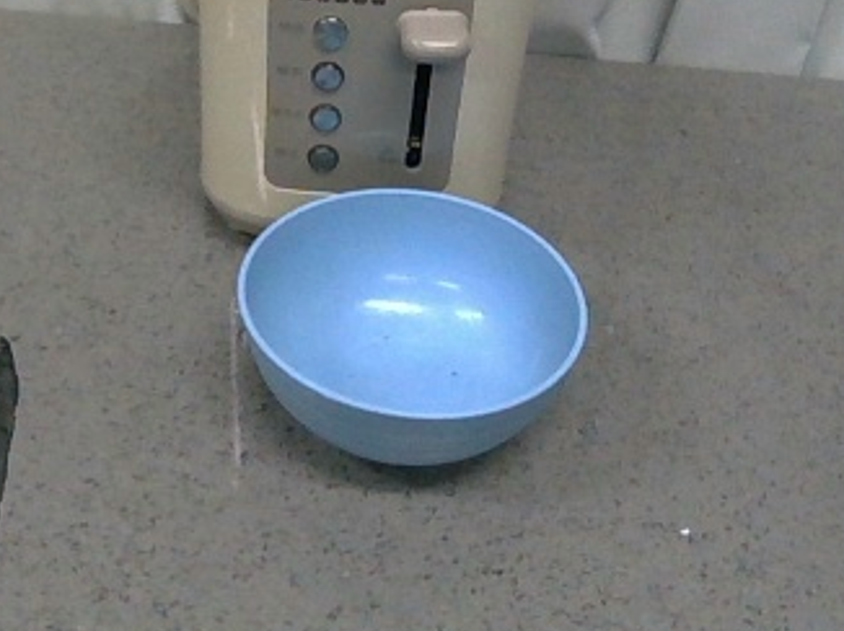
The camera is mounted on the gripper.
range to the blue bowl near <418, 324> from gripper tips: 361 mm.
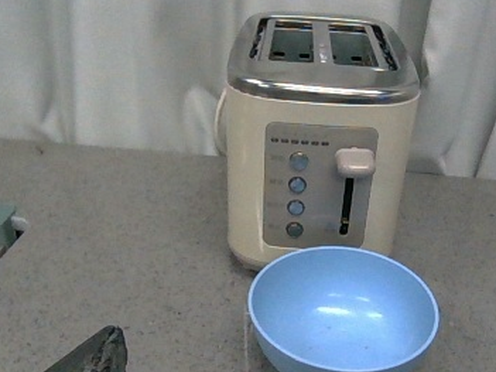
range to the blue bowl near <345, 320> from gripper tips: 361 mm.
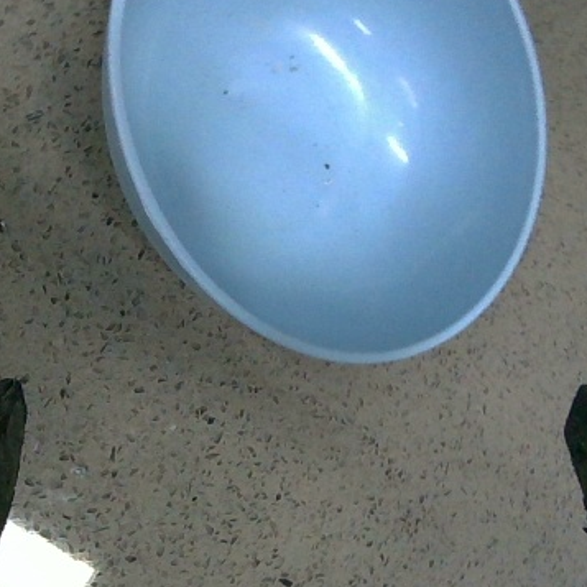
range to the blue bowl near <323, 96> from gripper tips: 150 mm.
